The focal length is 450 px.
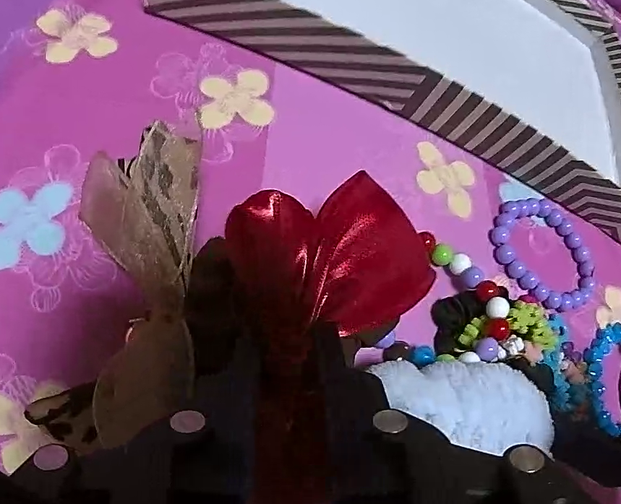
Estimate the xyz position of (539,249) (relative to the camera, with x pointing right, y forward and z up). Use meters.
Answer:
(0.123, 0.217, 0.000)

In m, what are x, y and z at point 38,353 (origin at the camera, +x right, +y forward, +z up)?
(-0.095, 0.133, -0.037)

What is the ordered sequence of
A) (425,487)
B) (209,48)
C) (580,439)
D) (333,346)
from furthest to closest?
(209,48) > (580,439) > (333,346) > (425,487)

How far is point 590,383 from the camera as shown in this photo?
0.188 meters

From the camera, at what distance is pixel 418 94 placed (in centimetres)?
19.9

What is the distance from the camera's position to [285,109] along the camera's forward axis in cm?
20.0

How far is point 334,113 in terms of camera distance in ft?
0.682

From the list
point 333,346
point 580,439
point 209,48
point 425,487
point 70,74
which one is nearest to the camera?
point 425,487

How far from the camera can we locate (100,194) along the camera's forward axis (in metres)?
0.131

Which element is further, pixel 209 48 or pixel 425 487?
pixel 209 48

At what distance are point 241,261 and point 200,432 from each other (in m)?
0.055

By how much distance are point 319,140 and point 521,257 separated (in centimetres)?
11.8

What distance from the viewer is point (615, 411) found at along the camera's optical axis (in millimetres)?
195

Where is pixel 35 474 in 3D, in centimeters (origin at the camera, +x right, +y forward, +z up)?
(-4.9, 6.2, -4.2)

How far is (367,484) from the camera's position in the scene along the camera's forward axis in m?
0.071

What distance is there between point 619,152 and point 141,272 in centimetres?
32.5

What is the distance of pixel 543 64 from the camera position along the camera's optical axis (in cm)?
28.8

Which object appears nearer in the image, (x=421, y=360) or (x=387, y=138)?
(x=421, y=360)

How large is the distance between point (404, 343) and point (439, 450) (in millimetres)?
94

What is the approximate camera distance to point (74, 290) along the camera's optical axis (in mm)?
145

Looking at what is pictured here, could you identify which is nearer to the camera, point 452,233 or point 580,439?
point 580,439

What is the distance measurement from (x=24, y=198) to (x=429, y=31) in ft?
0.825

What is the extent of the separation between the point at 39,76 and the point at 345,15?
0.572ft
